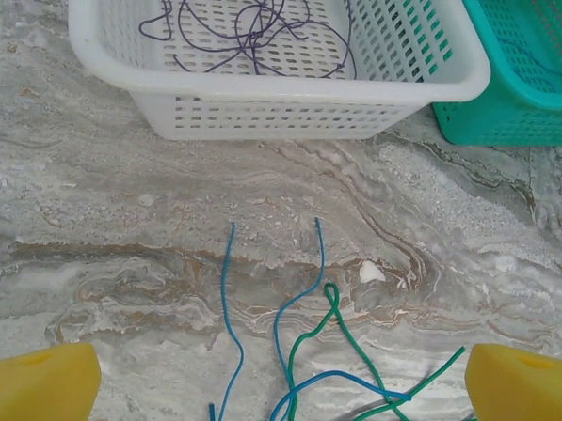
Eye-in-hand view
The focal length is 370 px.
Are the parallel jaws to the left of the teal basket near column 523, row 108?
Yes.
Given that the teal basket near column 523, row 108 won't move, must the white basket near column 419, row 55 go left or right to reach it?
right
